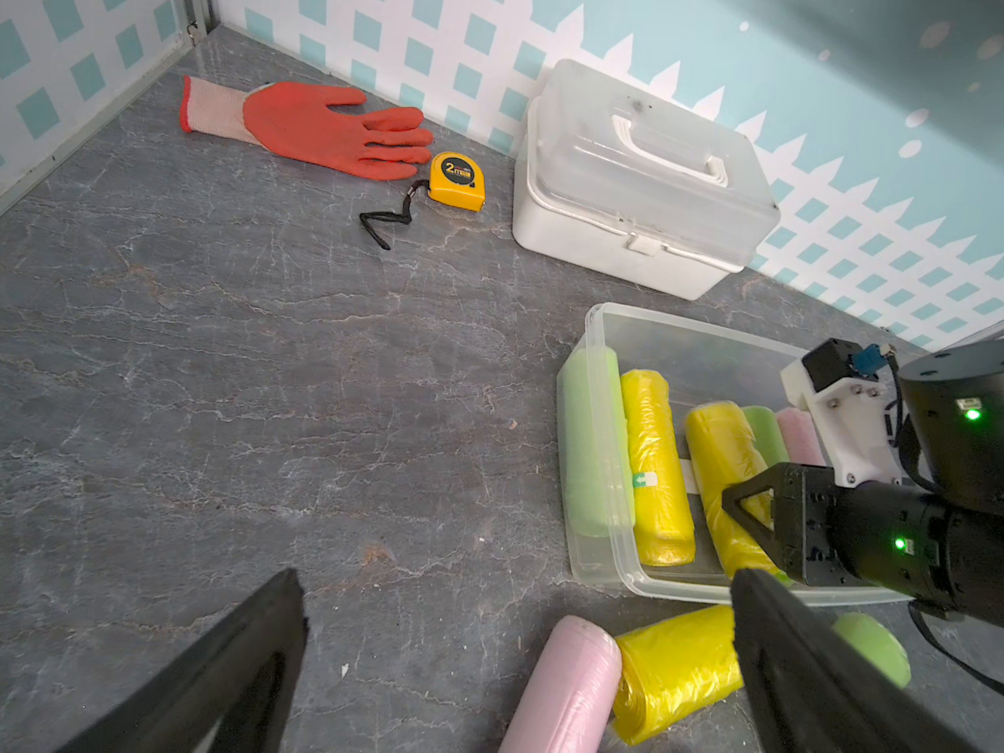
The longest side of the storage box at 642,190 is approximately 27cm.
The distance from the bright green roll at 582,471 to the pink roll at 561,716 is 13cm.
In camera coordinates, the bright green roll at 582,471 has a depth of 31cm.
